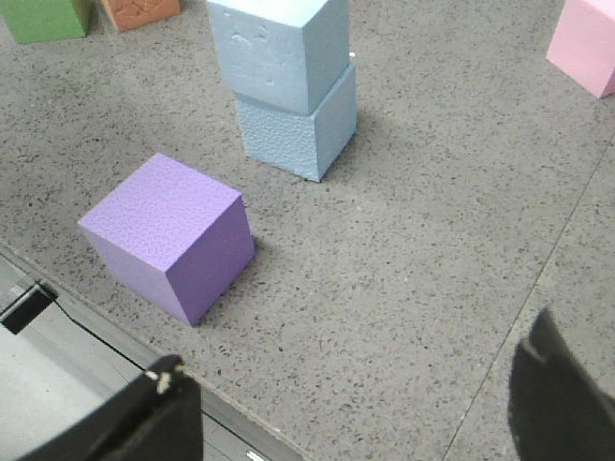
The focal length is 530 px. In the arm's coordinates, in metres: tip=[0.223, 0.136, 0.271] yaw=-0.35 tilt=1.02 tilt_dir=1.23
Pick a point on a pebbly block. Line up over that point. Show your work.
Pebbly block: pixel (282, 50)
Going straight down, the gripper lands: below the image
Gap right in the image ≈ -0.035 m
Gap up in the image ≈ 0.214 m
Image right, in the arm's axes = (cos(yaw), sin(yaw)) = (cos(-0.35), sin(-0.35)) = (0.939, -0.343)
Image up, in the arm's axes = (-sin(yaw), cos(yaw)) = (0.343, 0.939)
Move = gap right × image right + gap up × image up = -0.035 × (0.939, -0.343) + 0.214 × (0.343, 0.939) = (0.041, 0.213) m
Target = tip + move = (0.223, 0.136) + (0.041, 0.213) = (0.264, 0.349) m
Distance to move = √(0.041² + 0.213²) = 0.217 m
Lined up before the move (within 0.02 m)? 0.217 ≥ 0.02, so no
